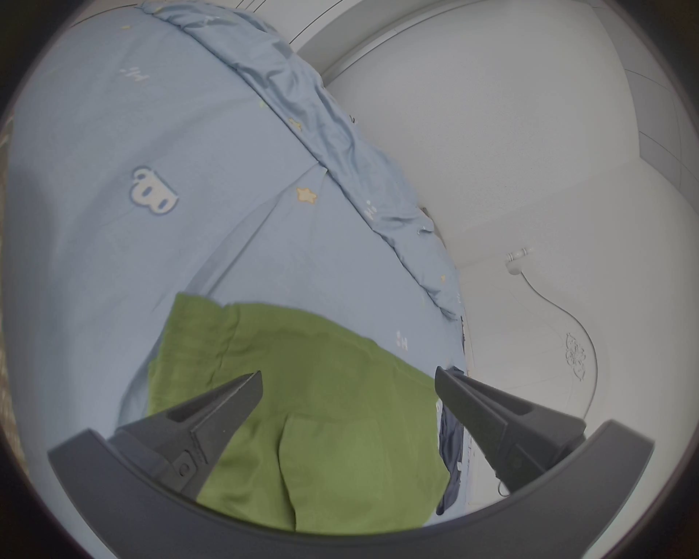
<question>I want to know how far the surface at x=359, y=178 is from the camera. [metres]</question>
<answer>0.374 m.</answer>
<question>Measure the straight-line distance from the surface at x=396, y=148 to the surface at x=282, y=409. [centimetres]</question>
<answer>146.9 cm.</answer>
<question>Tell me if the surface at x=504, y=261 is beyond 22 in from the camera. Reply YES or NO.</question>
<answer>YES.</answer>
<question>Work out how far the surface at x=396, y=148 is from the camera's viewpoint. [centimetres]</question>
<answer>112.4 cm.</answer>
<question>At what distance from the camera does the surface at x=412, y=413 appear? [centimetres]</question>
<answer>29.5 cm.</answer>
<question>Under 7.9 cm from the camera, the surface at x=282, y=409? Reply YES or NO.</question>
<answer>NO.</answer>
